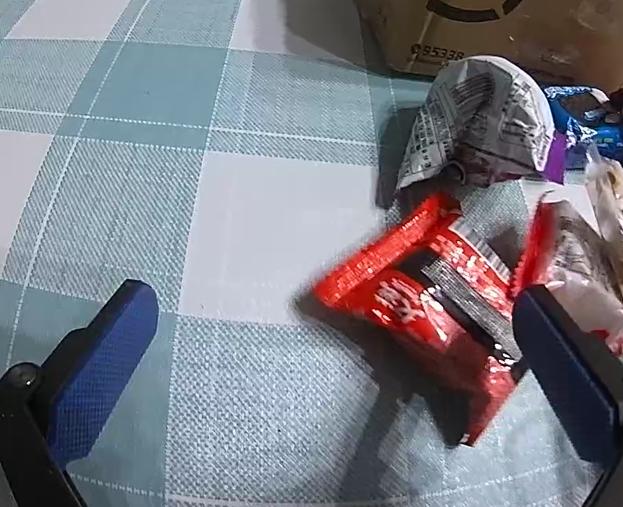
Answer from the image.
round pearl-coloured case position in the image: Not in view.
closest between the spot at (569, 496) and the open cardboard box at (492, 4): The spot at (569, 496).
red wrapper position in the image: (423, 303)
